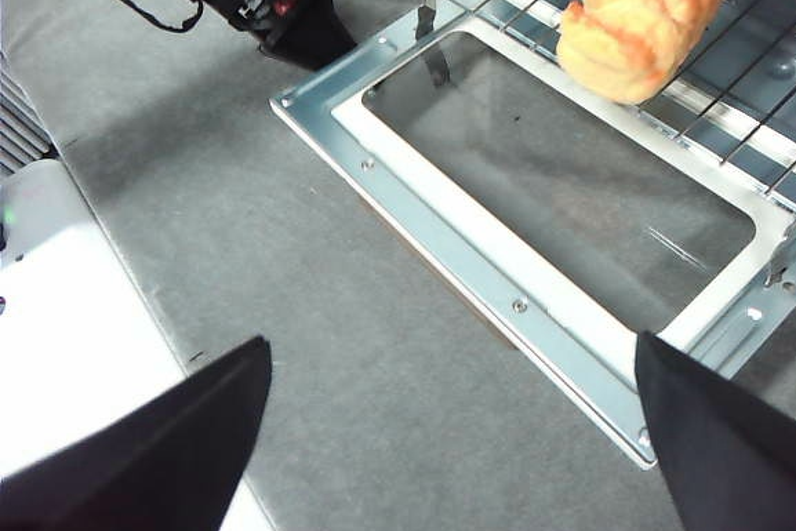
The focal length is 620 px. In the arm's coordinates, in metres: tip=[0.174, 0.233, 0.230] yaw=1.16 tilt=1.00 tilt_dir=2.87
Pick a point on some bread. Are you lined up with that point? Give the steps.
Bread: pixel (649, 6)
Going straight down, the gripper lands at: (547, 521)
Gap right in the picture ≈ 0.072 m
Gap up in the picture ≈ 0.184 m
Picture right, in the arm's axes = (cos(yaw), sin(yaw)) = (cos(1.16), sin(1.16)) = (0.399, 0.917)
Picture up, in the arm's axes = (-sin(yaw), cos(yaw)) = (-0.917, 0.399)
Move = gap right * picture right + gap up * picture up = 0.072 * (0.399, 0.917) + 0.184 * (-0.917, 0.399) = (-0.140, 0.139) m
Target = tip + move = (0.174, 0.233) + (-0.140, 0.139) = (0.034, 0.372) m
Distance to move = sqrt((-0.140)^2 + 0.139^2) = 0.197 m
Lined up (within 0.02 m)? 0.197 >= 0.02, so no
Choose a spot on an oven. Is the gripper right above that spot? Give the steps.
Oven: pixel (589, 221)
Going straight down, the gripper lands at: (547, 521)
Gap right in the picture ≈ 0.039 m
Gap up in the picture ≈ 0.153 m
Picture right, in the arm's axes = (cos(yaw), sin(yaw)) = (cos(1.16), sin(1.16)) = (0.399, 0.917)
Picture up, in the arm's axes = (-sin(yaw), cos(yaw)) = (-0.917, 0.399)
Move = gap right * picture right + gap up * picture up = 0.039 * (0.399, 0.917) + 0.153 * (-0.917, 0.399) = (-0.125, 0.097) m
Target = tip + move = (0.174, 0.233) + (-0.125, 0.097) = (0.049, 0.330) m
Distance to move = sqrt((-0.125)^2 + 0.097^2) = 0.158 m
Lined up (within 0.02 m)? 0.158 >= 0.02, so no
